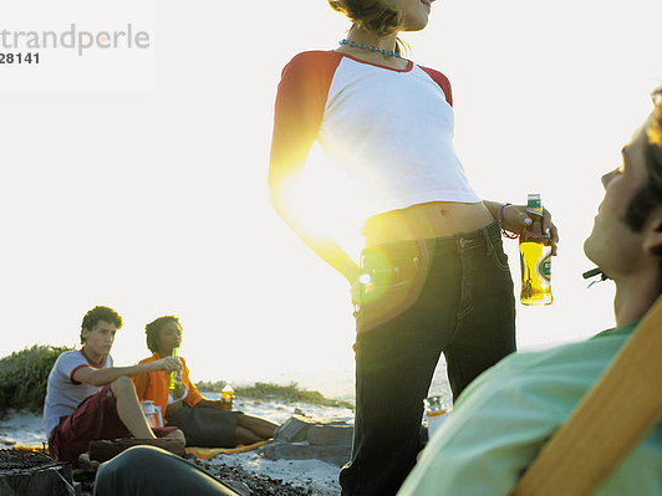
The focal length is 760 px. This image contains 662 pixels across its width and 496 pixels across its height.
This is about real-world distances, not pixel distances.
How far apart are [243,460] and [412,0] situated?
5602 millimetres

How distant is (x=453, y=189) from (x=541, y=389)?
1.47 m

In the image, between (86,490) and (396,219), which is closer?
(396,219)

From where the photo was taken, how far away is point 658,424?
104 cm

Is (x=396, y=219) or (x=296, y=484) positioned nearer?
(x=396, y=219)

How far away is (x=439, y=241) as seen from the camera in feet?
7.63

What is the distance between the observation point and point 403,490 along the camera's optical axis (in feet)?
3.70

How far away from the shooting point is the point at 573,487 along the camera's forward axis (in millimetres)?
896

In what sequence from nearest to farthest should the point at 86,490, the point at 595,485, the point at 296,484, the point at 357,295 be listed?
the point at 595,485, the point at 357,295, the point at 86,490, the point at 296,484

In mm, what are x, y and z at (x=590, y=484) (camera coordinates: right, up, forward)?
(303, -276, 885)

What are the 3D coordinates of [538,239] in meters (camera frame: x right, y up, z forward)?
(0.74, 0.03, 2.72)

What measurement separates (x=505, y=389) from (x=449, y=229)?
1350mm

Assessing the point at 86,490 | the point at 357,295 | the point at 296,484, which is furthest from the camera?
the point at 296,484

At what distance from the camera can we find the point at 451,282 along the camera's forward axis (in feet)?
7.56

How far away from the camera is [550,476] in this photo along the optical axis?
0.91 meters

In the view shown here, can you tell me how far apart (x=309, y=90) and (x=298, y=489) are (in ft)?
13.9

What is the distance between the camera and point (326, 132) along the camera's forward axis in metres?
2.52

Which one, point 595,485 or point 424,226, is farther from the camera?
point 424,226

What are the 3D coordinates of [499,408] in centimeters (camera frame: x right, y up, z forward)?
(23, -22, 103)

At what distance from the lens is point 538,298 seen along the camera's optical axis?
3.40m

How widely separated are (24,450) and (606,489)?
413 cm

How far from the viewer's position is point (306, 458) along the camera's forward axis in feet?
23.9

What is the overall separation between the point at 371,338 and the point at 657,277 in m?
1.19
